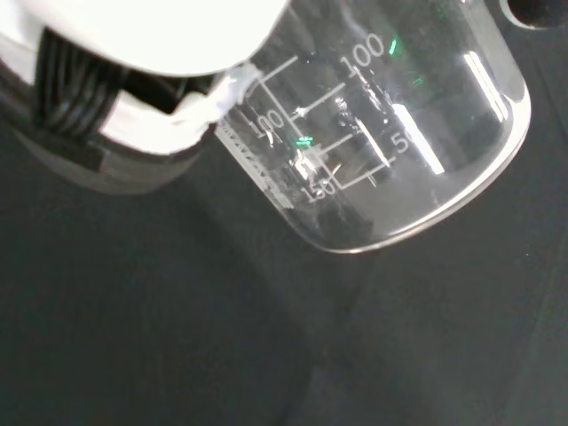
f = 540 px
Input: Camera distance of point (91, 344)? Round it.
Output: 0.23 metres
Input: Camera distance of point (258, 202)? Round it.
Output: 0.29 metres
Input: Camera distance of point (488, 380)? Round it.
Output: 0.44 metres
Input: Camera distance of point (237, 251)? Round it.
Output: 0.28 metres
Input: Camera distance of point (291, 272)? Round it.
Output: 0.31 metres
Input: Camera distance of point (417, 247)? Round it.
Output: 0.39 metres
